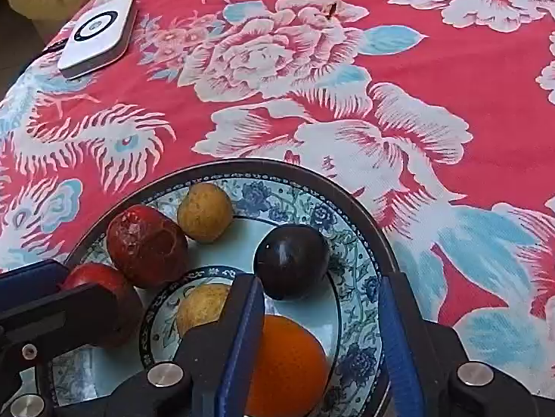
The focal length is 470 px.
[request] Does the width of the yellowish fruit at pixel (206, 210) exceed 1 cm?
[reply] Yep.
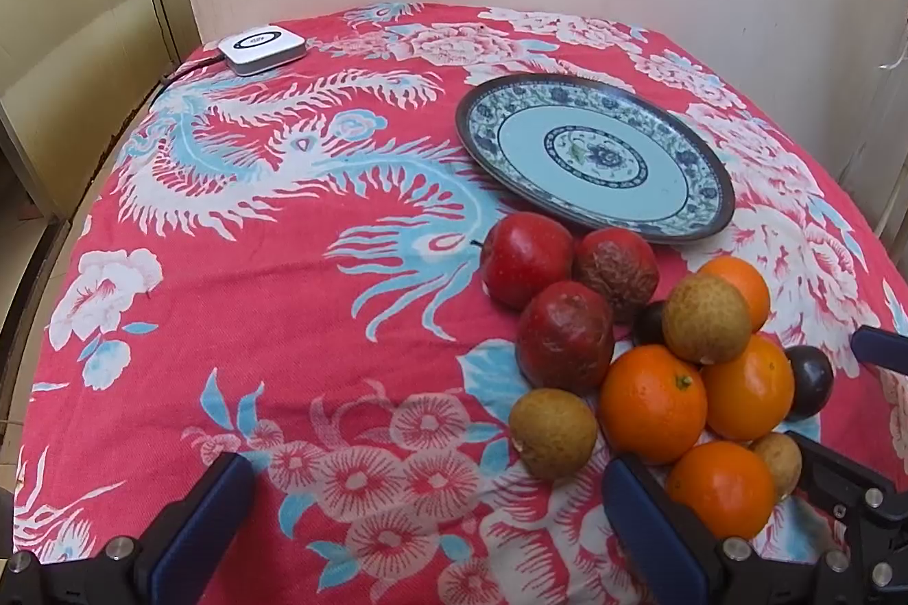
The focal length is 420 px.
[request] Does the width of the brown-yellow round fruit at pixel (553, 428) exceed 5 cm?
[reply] Nope.
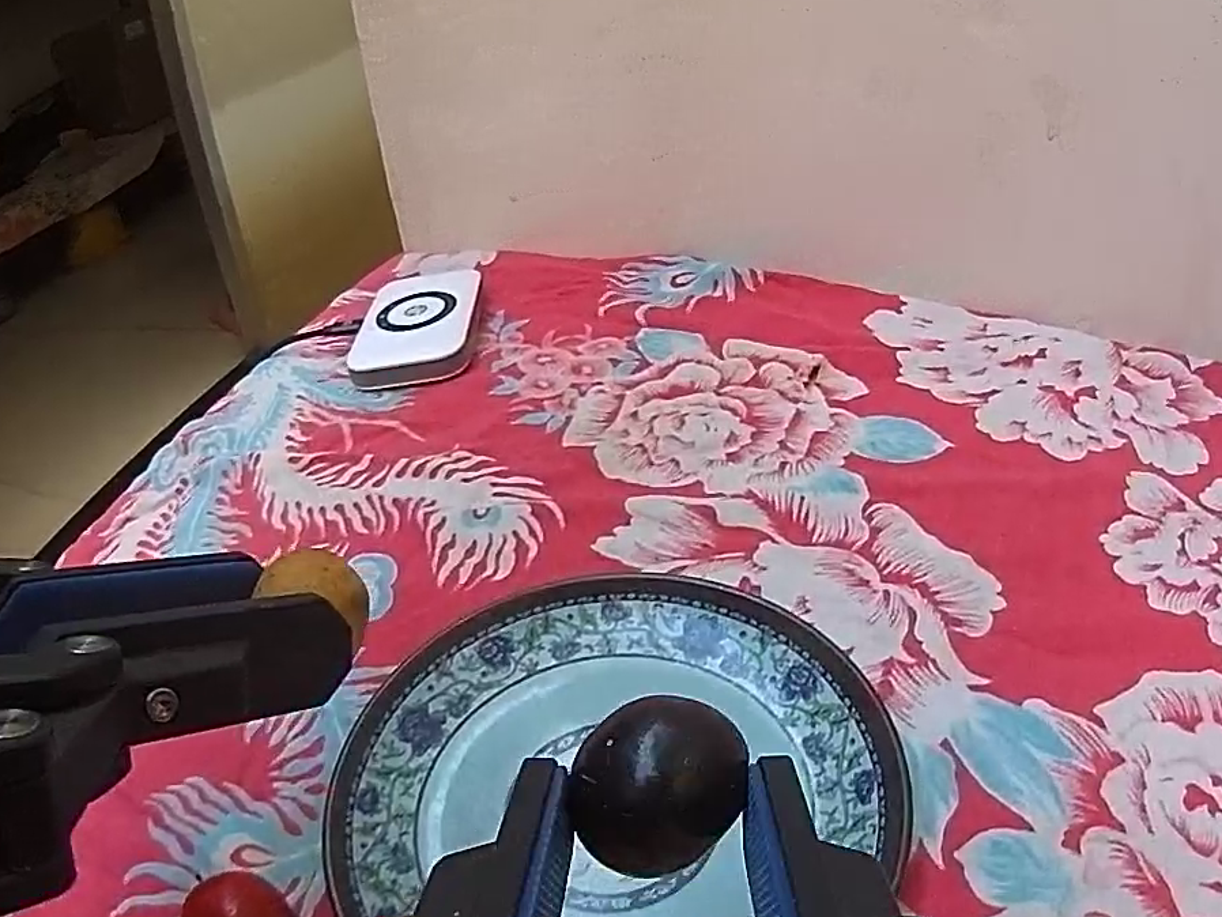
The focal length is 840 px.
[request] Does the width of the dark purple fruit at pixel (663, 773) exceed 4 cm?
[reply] Nope.
